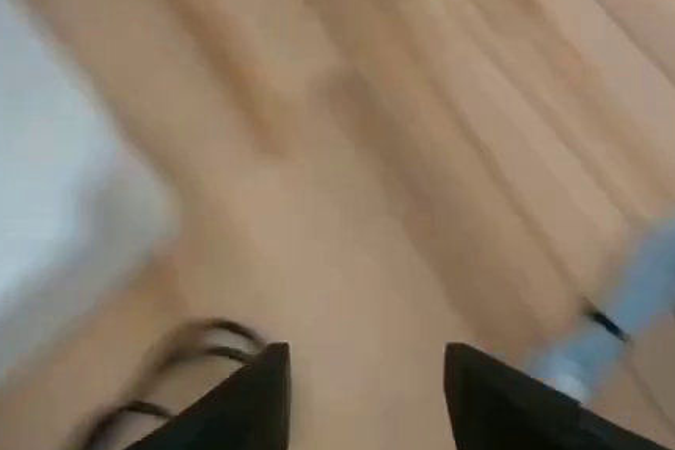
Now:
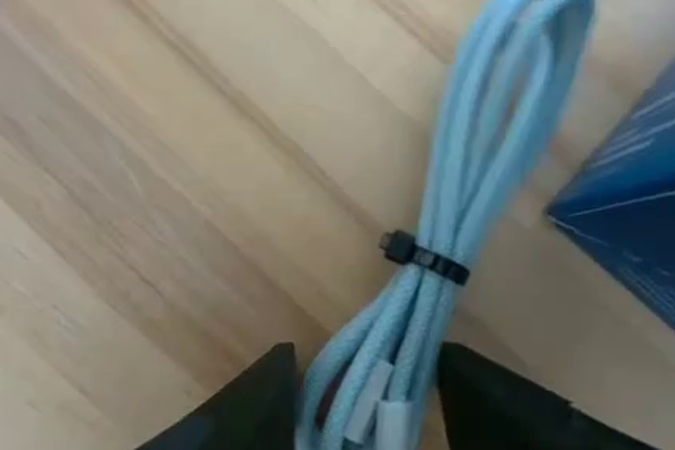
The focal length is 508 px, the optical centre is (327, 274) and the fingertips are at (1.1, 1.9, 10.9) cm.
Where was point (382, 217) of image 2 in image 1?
[581, 284]
